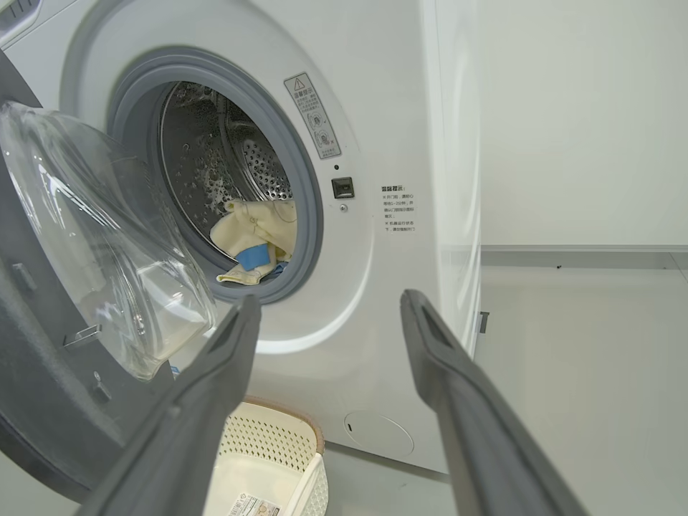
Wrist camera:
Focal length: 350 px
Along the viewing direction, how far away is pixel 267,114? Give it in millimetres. Looks like 365mm.
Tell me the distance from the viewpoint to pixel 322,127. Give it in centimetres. Its depth is about 35.2cm.
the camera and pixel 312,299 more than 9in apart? yes
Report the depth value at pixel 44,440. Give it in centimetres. 17.3cm or so.
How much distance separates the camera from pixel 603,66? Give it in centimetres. Its depth is about 74.1cm.
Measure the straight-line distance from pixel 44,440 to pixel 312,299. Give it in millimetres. About 321mm apart.
